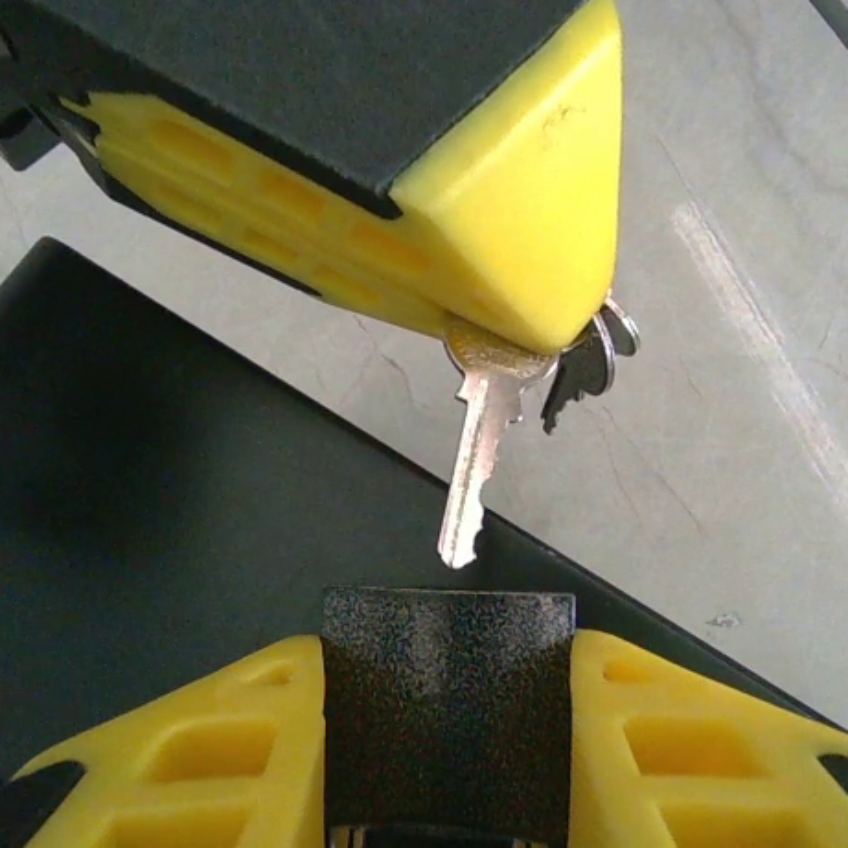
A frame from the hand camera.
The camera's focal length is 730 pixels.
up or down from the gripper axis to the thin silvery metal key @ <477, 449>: Up.
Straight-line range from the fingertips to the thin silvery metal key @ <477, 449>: 3.0 centimetres.
